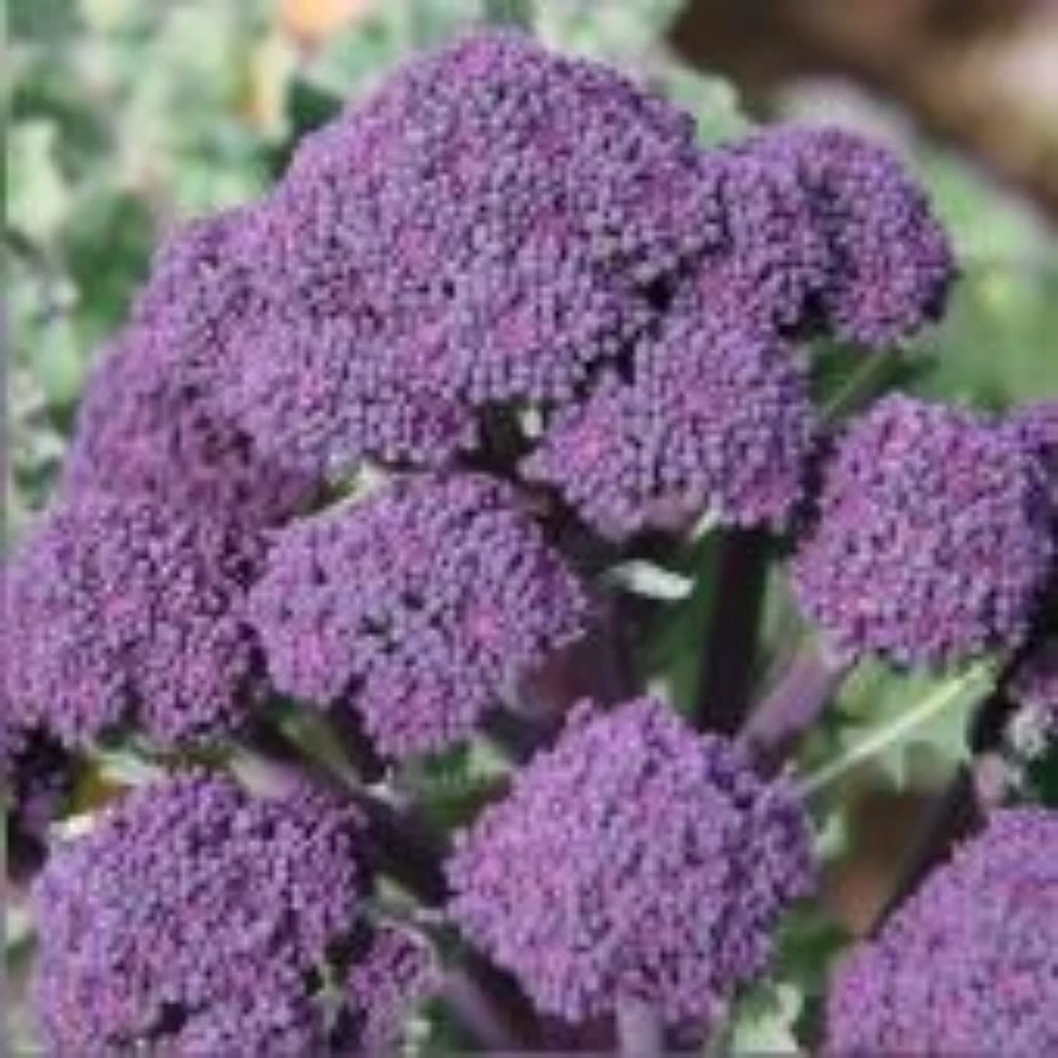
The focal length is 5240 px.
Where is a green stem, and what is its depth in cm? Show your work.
Position in the image: (905, 725)
Endpoints: (803, 791), (994, 666)
Size in the image = sqrt((994 - 803)**2 + (791 - 666)**2) = 228 px
Physical size ~ 3.3 cm
Distance from the camera = focal length * physical size / size in the image = 5240 * 3.3 / 228 = 75.8 cm
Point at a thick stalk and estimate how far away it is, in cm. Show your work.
Position in the image: (953, 808)
Endpoints: (876, 932), (1009, 702)
Size in the image = sqrt((1009 - 876)**2 + (932 - 702)**2) = 266 px
Physical size ~ 3.7 cm
Distance from the camera = focal length * physical size / size in the image = 5240 * 3.7 / 266 = 72.9 cm
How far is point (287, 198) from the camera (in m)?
0.709
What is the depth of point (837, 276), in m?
0.717
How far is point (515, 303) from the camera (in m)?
0.686
